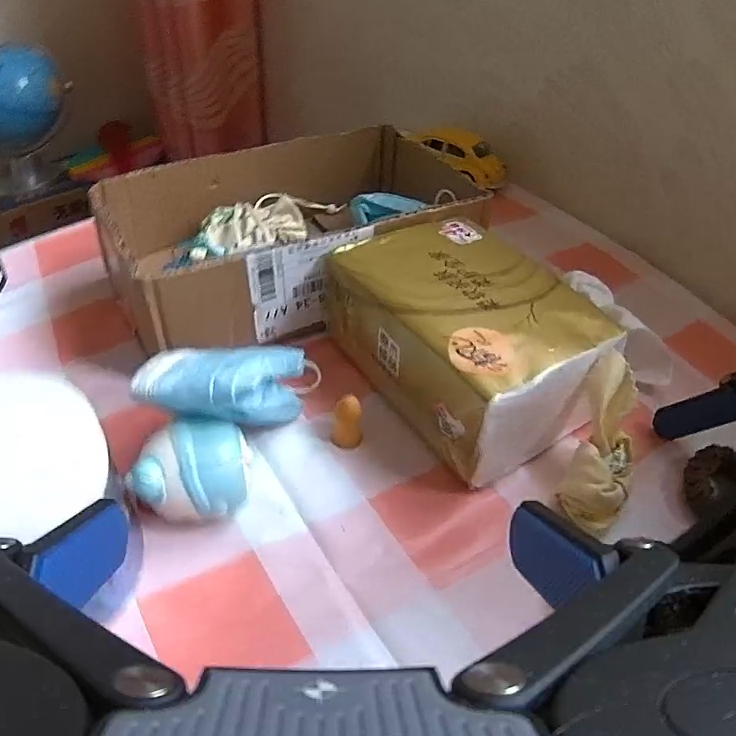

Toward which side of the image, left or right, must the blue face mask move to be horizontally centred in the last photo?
right
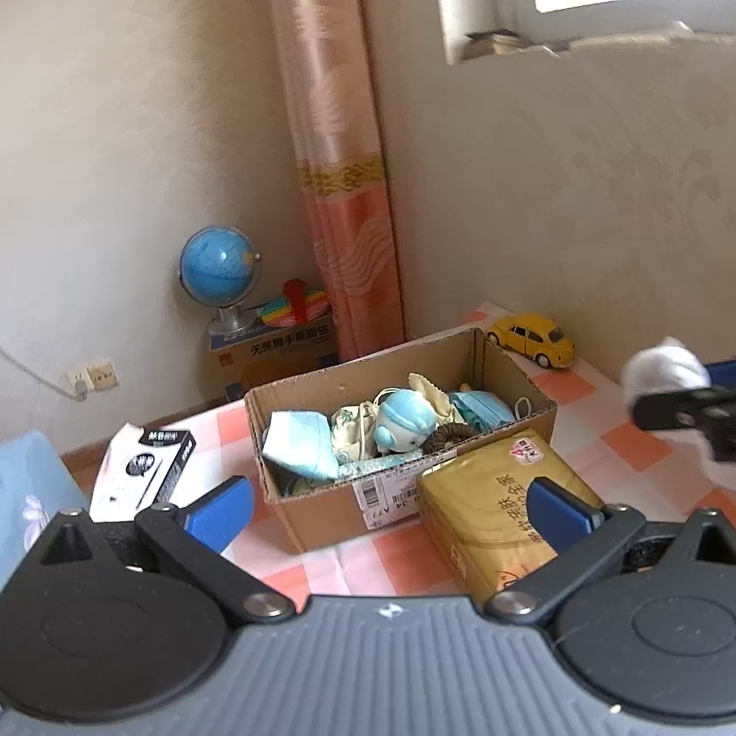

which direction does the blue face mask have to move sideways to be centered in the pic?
left
